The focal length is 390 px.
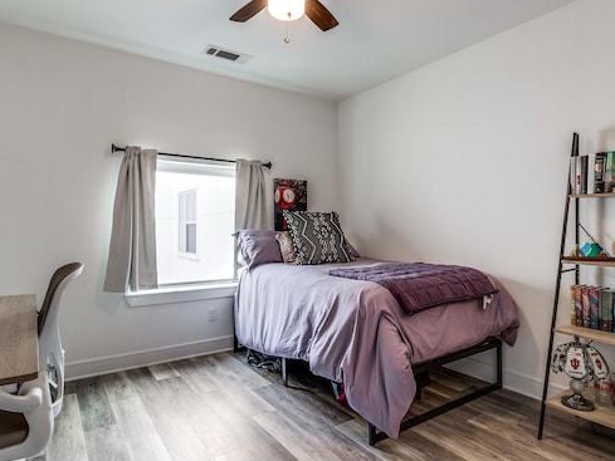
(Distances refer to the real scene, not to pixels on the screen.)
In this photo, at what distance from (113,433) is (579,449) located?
252cm

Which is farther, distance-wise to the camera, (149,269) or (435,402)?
(149,269)

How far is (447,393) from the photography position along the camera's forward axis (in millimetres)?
2696

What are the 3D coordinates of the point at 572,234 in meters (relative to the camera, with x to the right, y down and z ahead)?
(1.70, 0.03, 2.47)

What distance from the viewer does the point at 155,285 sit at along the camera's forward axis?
3.26 metres

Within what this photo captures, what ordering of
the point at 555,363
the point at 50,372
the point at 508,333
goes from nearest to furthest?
the point at 50,372
the point at 555,363
the point at 508,333

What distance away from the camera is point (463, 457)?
6.30 feet

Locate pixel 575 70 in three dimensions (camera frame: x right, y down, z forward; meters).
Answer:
(1.70, -1.01, 2.49)

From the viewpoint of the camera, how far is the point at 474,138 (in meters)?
3.05

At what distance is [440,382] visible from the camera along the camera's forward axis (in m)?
2.91

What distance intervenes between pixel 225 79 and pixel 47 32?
1.40 m

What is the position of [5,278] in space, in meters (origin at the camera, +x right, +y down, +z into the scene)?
(-2.13, 0.34, 2.74)

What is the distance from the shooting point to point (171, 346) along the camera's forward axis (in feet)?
11.1

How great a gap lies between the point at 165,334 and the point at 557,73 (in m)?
3.56

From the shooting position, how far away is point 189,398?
2.60 m

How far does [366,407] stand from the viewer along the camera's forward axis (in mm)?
1998

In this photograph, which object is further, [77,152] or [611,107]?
[77,152]

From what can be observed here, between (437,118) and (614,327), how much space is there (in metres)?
2.02

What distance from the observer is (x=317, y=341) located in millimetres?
2290

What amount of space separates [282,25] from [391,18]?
763 mm

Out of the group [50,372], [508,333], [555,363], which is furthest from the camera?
[508,333]

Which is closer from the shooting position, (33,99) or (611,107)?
(611,107)

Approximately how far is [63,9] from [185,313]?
94.8 inches
